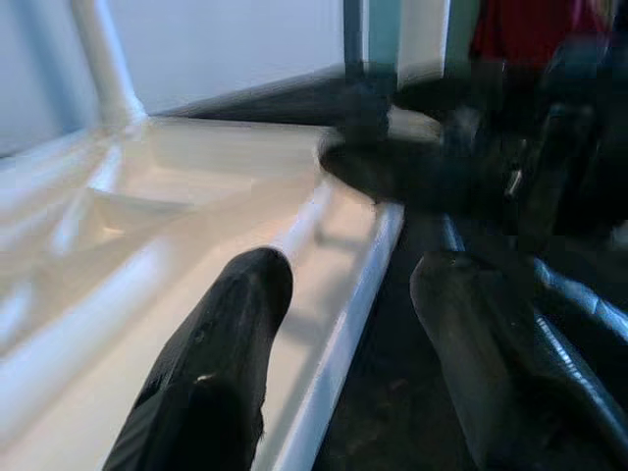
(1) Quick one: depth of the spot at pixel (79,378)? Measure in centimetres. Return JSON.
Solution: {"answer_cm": 17.7}
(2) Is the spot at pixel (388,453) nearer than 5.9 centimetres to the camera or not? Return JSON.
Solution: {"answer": false}
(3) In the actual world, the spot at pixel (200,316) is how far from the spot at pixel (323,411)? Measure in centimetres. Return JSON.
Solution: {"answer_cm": 9.6}
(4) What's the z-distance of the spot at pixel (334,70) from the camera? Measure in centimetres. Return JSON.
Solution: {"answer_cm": 89.8}
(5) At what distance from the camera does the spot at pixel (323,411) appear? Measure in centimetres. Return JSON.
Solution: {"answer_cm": 14.7}
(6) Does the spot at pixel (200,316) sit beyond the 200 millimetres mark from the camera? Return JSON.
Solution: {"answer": false}
